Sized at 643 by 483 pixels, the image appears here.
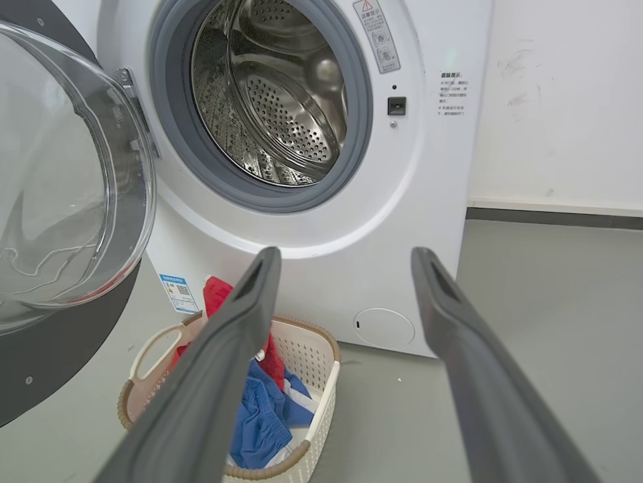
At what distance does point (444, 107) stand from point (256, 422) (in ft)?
1.63

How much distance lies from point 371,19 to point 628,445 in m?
0.72

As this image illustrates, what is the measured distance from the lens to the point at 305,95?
0.81 meters

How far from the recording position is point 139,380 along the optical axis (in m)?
0.52

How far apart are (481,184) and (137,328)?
1.03 m

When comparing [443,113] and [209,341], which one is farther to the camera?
[443,113]

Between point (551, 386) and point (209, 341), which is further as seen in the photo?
point (551, 386)

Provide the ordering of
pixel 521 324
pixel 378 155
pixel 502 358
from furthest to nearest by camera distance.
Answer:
pixel 521 324 → pixel 378 155 → pixel 502 358

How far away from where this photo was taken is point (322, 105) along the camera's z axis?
806mm

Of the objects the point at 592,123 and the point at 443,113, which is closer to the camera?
the point at 443,113

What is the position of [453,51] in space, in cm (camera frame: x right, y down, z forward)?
(14.0, -20.2, 34.0)

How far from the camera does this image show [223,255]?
633 millimetres

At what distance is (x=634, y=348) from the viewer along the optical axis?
60.6 cm

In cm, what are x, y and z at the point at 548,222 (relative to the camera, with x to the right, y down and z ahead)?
(70.3, -6.0, 98.3)

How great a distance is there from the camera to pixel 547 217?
0.98 metres

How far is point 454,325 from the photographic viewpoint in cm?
7.8

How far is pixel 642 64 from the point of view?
709mm

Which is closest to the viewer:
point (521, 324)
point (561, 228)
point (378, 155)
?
point (378, 155)

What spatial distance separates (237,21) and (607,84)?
90.6 centimetres

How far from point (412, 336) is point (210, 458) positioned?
58.7 cm

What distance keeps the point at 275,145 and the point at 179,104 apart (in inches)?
14.41

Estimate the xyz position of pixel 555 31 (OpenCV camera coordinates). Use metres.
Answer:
(0.560, -0.503, 0.738)

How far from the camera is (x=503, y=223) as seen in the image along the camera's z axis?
1.03 metres
